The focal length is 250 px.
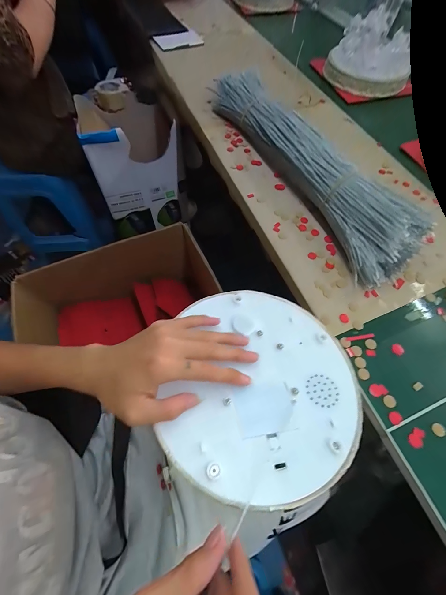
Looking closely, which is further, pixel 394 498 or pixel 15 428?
pixel 394 498

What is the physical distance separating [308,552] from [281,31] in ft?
5.702

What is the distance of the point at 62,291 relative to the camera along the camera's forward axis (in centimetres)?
81.1

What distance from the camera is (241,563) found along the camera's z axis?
0.152 metres

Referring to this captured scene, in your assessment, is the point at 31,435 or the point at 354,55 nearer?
the point at 31,435

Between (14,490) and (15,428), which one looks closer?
(14,490)

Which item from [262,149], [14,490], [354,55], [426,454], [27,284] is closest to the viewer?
[14,490]

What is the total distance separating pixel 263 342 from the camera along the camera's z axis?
28.1 centimetres

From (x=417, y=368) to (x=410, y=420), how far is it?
0.220ft

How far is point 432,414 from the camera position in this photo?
290 millimetres

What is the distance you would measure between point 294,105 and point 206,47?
0.348 m

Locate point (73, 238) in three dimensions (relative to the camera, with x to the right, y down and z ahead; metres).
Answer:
(-0.708, -0.279, 1.173)

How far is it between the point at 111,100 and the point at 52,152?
353 millimetres

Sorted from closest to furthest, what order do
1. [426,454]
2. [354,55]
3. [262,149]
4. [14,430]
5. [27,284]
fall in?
[14,430] → [426,454] → [262,149] → [354,55] → [27,284]

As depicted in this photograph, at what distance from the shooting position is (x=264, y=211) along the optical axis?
0.424 metres

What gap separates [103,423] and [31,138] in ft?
3.583

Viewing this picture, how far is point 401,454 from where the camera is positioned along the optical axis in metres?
0.272

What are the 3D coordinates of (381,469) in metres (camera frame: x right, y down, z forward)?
(0.467, 0.506, 0.723)

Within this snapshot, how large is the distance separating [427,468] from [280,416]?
186 mm

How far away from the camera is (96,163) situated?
713mm

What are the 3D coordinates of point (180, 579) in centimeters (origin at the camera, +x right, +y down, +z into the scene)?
(-2.5, 16.6, 14.6)

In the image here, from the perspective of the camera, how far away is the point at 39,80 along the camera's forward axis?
2.279 feet

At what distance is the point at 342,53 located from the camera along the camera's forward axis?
576 millimetres
